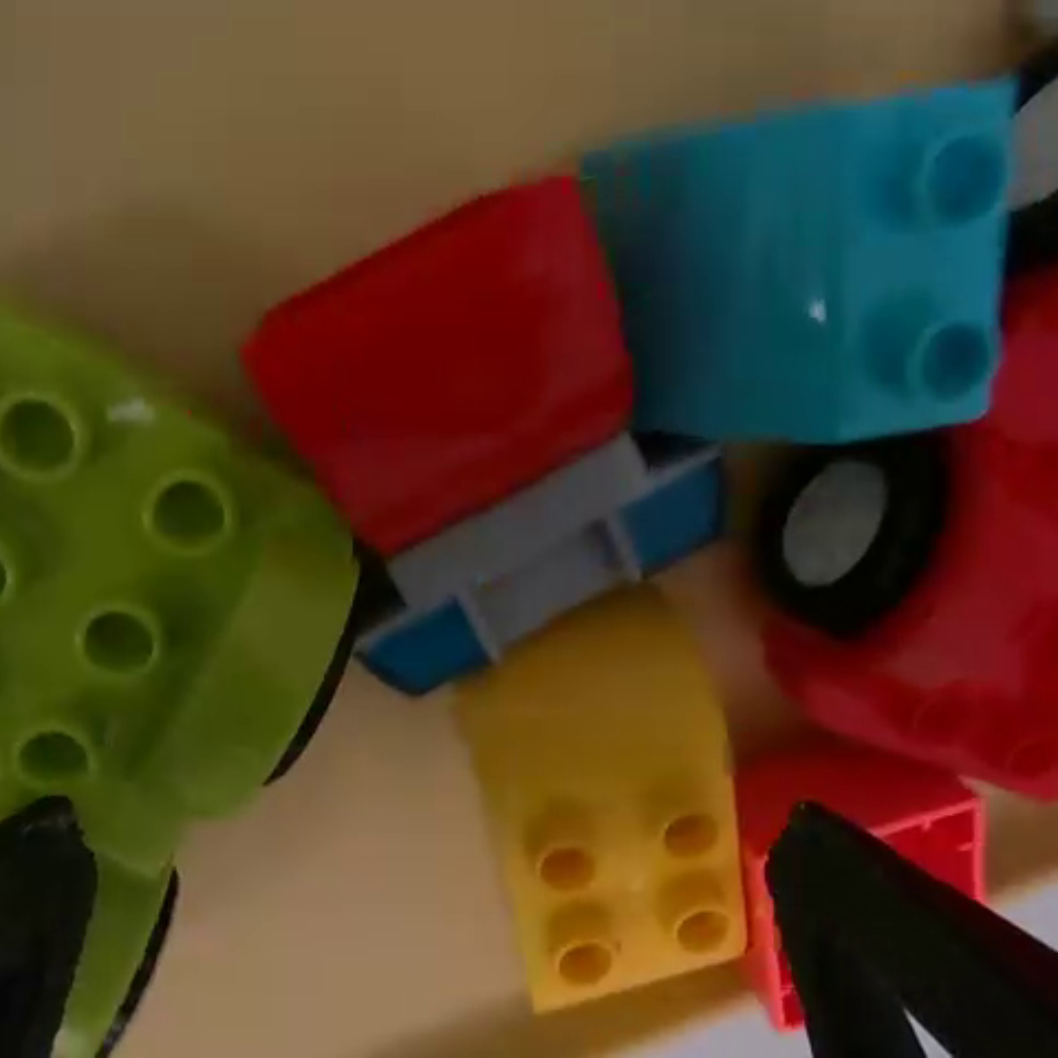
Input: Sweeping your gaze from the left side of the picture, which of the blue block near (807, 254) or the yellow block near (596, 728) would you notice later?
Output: the blue block
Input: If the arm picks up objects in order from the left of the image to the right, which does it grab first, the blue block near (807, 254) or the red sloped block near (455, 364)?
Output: the red sloped block
